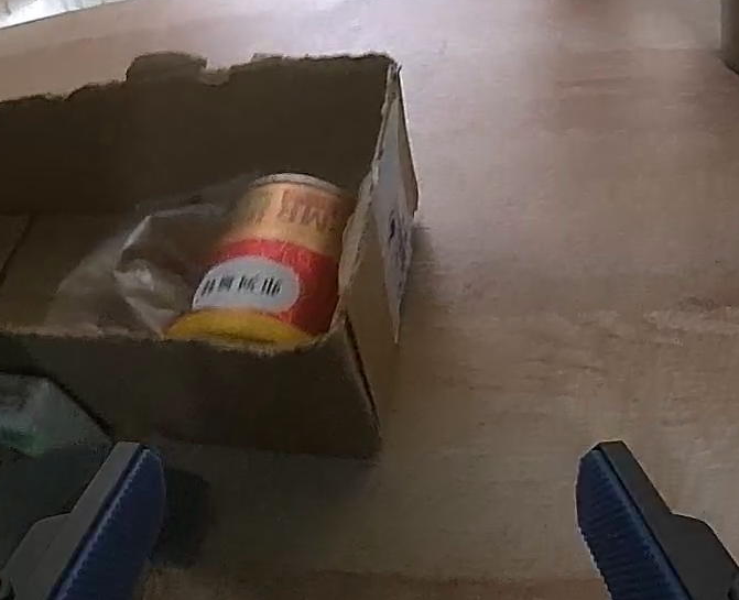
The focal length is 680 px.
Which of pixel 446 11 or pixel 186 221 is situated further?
pixel 446 11

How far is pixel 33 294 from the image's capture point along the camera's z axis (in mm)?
287

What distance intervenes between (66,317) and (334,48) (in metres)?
0.248

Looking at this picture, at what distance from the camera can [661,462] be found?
190 millimetres

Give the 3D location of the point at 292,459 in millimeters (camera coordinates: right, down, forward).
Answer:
(-25, 52, 217)

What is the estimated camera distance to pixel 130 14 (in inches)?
19.80

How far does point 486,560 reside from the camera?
0.183m

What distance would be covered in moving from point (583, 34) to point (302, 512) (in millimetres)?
301

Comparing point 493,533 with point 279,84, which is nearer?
point 493,533

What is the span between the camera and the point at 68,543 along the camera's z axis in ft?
0.275

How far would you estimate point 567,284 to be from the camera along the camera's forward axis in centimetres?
24.3

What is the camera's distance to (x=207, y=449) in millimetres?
224

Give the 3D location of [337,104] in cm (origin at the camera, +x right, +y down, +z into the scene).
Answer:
(-1.2, -7.3, 24.8)

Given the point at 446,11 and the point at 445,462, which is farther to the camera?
the point at 446,11

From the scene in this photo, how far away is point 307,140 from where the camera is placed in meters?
0.261

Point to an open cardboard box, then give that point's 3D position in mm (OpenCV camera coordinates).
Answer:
[268, 394], at (-27, 26, 182)

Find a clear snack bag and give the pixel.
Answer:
[131,263]

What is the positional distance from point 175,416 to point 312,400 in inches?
2.10
